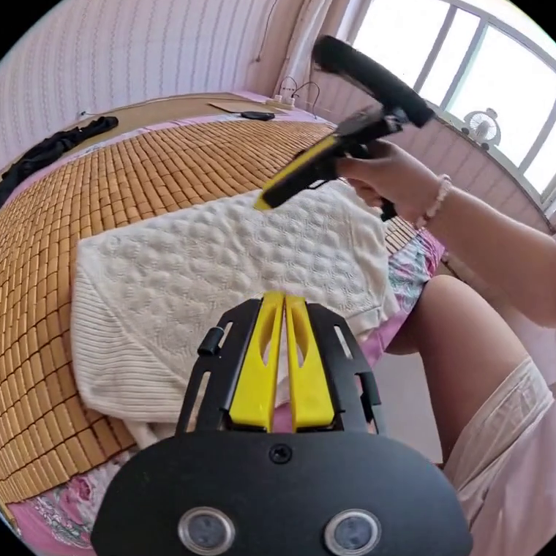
Next: the floral pink sheet at 411,271 or the bamboo mat at 154,160, which is closer to the camera? The floral pink sheet
If you measured straight from the beige cardigan at 227,263 to the bamboo mat at 154,160 with a ruler, what would you get? ~17.6 inches
How far back from the lens is the beige cardigan at 227,263? ~10.6 inches
Determine the distance from the floral pink sheet at 411,271 to the spot at 166,392. ~18.5 inches
Order the spot at 448,168 and the spot at 131,433 by distance to the camera: which is closest? The spot at 131,433
Depth of the spot at 260,402 from the viewer? ~2.5 inches
what is distance between the spot at 448,168 and the spot at 148,295 ~73.7 inches
